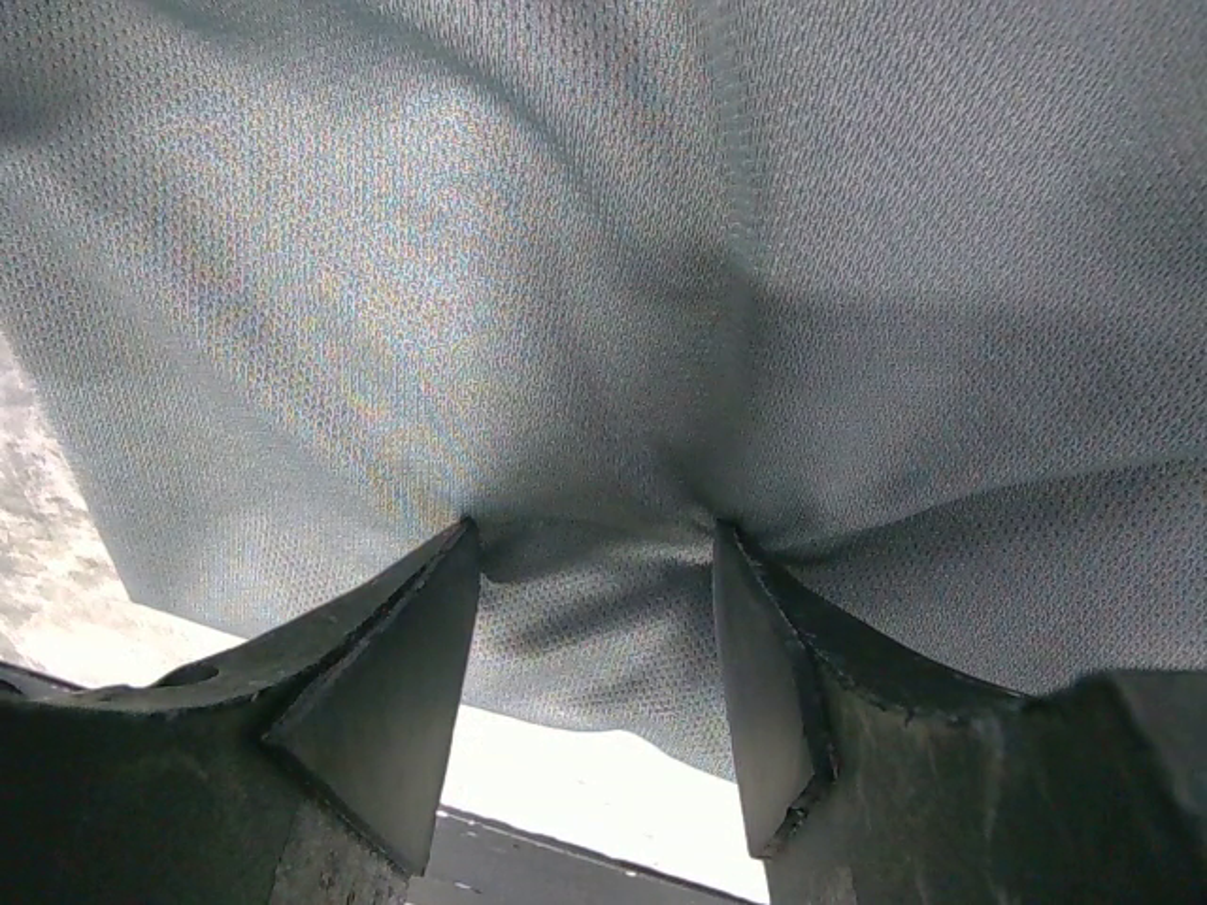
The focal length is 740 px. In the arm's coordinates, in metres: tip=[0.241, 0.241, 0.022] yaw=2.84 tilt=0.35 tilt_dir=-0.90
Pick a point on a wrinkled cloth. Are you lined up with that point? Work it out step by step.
Wrinkled cloth: pixel (596, 281)
Going straight down, the gripper lands at: (592, 540)
Offset right in the image ≈ 0.003 m
Offset up in the image ≈ 0.058 m
Image right, in the arm's axes = (cos(yaw), sin(yaw)) = (cos(2.84), sin(2.84)) = (-0.955, 0.297)
Image up, in the arm's axes = (-sin(yaw), cos(yaw)) = (-0.297, -0.955)
Move = offset right × image right + offset up × image up = 0.003 × (-0.955, 0.297) + 0.058 × (-0.297, -0.955) = (-0.020, -0.054) m
Goal = tip + move = (0.241, 0.241) + (-0.020, -0.054) = (0.221, 0.187) m
Length of the move = √((-0.020)² + (-0.054)²) = 0.058 m
Lined up (within 0.02 m)? 0.058 ≥ 0.02, so no
